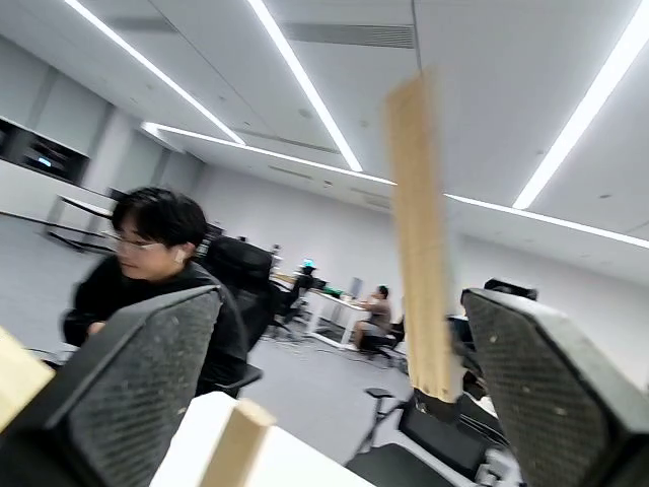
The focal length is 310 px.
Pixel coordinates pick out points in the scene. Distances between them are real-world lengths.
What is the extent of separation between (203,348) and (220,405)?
71.4 cm

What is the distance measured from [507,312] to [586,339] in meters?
0.015

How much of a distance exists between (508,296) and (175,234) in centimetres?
93.1

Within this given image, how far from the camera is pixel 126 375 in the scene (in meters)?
0.055

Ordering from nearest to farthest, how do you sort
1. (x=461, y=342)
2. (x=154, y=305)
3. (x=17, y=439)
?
(x=17, y=439) → (x=154, y=305) → (x=461, y=342)

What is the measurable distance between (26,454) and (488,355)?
0.091 meters

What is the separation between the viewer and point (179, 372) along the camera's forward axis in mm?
74

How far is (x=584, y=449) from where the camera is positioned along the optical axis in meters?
0.049

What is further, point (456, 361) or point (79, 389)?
point (456, 361)

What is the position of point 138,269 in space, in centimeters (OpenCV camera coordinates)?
(-55.6, 0.6, 87.2)

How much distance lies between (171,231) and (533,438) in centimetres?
94.8

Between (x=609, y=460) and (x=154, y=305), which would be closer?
(x=609, y=460)

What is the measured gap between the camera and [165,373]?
0.222 feet

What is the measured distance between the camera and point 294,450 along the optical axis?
0.635m

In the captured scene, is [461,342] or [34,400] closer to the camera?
[34,400]

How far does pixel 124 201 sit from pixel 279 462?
766 mm

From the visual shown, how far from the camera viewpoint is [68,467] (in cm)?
4.5

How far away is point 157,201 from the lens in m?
0.837

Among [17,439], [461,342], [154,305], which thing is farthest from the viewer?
[461,342]

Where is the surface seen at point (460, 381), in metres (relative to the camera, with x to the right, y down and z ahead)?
(0.110, 0.100, 0.268)

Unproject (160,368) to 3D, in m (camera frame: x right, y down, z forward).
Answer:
(-0.037, 0.022, 0.066)

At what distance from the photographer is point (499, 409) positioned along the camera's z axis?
74 millimetres

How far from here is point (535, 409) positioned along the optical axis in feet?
0.198
